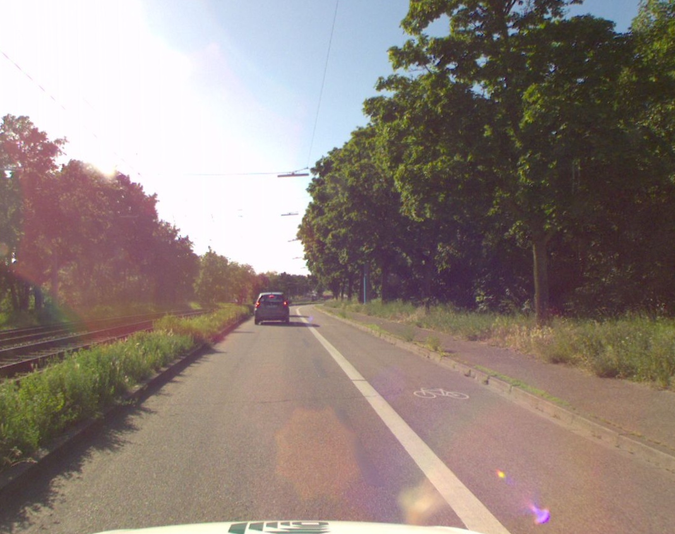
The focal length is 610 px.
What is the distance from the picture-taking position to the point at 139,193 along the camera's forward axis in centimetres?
6124

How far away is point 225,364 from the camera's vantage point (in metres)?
12.5

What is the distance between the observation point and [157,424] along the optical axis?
6873 mm

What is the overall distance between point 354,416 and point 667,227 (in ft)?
61.7

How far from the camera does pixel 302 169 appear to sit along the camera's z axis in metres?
31.8

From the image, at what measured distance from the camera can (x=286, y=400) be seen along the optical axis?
8.36 m

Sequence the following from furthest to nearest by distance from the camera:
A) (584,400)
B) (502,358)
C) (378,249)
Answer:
(378,249)
(502,358)
(584,400)

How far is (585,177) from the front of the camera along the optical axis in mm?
14744

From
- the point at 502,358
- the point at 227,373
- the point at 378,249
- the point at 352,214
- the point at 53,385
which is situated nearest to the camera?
the point at 53,385

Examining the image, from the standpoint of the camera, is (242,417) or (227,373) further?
(227,373)

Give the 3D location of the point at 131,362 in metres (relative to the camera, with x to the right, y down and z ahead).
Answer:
(-3.40, 1.54, 9.62)

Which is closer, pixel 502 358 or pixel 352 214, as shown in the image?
pixel 502 358

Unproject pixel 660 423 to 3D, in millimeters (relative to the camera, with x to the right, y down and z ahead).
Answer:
(3416, 1675, 6972)

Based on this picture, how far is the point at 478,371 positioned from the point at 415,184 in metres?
5.81

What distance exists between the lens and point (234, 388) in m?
9.38

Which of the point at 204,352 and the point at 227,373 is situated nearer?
the point at 227,373

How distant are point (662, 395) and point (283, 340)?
1176cm

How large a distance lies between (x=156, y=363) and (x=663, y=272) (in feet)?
60.9

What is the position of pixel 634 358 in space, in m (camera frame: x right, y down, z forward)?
(4.46, 1.40, 9.91)

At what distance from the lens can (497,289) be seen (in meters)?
34.0

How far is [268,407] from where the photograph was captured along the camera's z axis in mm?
7890

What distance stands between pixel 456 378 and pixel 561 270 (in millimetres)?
18123

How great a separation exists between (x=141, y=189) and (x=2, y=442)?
64.7 meters
